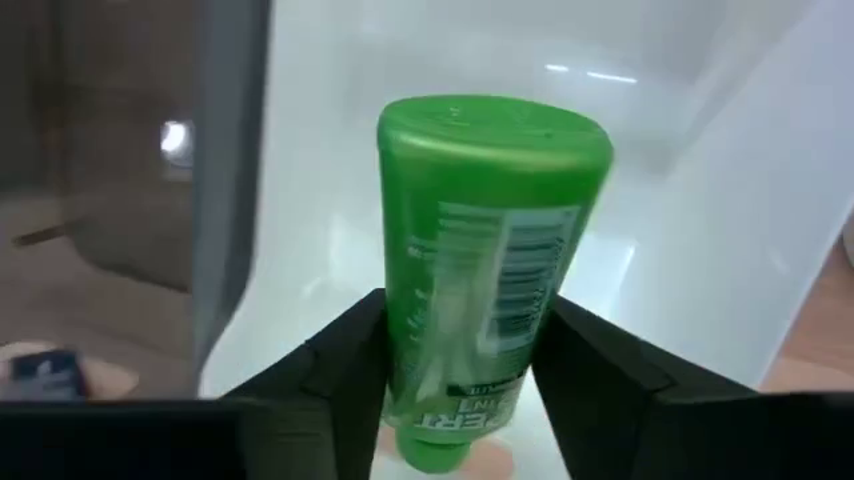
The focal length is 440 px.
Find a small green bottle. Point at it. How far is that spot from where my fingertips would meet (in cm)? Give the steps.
Where the fingertips would meet: pixel (467, 312), depth ≈ 10.9 cm
Small green bottle: pixel (487, 254), depth ≈ 6.6 cm
Forward = object depth − fingertip depth = 6.6 − 10.9 = -4.3 cm
Right of the fingertips ≈ -0.1 cm
Down from the fingertips ≈ -1.6 cm
Total distance = √(forward² + right² + down²) = √((-4.3)² + (-0.1)² + (-1.6)²) = 4.6 cm
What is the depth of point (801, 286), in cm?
15.9
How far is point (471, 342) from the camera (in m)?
0.076
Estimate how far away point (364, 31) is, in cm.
16.2
